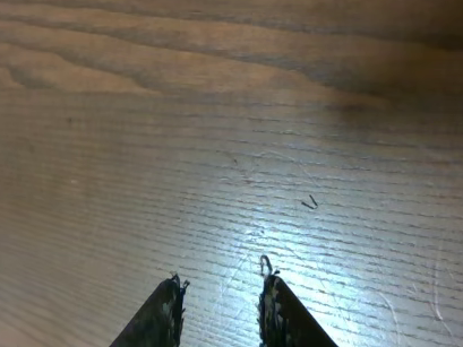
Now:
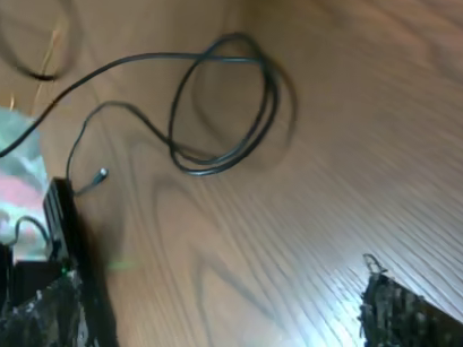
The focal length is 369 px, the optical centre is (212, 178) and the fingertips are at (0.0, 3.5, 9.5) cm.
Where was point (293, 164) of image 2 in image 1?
out of view
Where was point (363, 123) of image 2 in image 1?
[11, 156]
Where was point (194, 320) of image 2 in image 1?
out of view
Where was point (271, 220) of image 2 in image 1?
[12, 282]
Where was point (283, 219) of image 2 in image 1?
[19, 275]
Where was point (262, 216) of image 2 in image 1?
[4, 284]
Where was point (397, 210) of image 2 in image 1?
[74, 210]
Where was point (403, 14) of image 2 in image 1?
out of view
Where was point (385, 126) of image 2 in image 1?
[24, 149]
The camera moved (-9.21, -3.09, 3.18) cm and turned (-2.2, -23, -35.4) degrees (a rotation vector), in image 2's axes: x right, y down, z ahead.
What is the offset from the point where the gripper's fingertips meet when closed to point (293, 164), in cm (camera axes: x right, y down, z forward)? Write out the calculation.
In image 1: out of view, so can't triangulate
Depth by eye ≈ 26.1 cm
Right of the camera = (x - centre x) * depth / focal length = (293 - 212) * 26.1 / 369 = 5.7 cm
Down from the camera = (y - centre y) * depth / focal length = (164 - 178) * 26.1 / 369 = -1.0 cm
Offset = (right, down, depth) - fingertips = (5.7, -1.0, 26.1) - (0.0, 3.5, 9.5) = (5.7, -4.5, 16.6) cm
Would the fingertips close on that exact spot? no
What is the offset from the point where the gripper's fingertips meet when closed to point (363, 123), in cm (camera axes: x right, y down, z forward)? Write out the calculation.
In image 1: (11, 156)
Lens distortion: small
Without the rotation = (11, 156) rotated by (2.2, 23, 35.4) degrees = (214, 86)
Shift in x = 214 - 363 = -149 px
Pixels from centre = 214 - 212 = 2 px
Depth = (focal length * move right - pixels from centre * move ahead) / shift = (369 * (-9.21) - 2 * 3.18) / (-149) = (-3398.49 - 6.36) / (-149) = -3404.85 / (-149) = 22.9 cm
Right of the camera = (x - centre x) * depth / focal length = (363 - 212) * 22.9 / 369 = 9.4 cm
Down from the camera = (y - centre y) * depth / focal length = (123 - 178) * 22.9 / 369 = -3.4 cm
Offset = (right, down, depth) - fingertips = (9.4, -3.4, 22.9) - (0.0, 3.5, 9.5) = (9.4, -6.9, 13.4) cm
Would the fingertips close on that exact spot? no
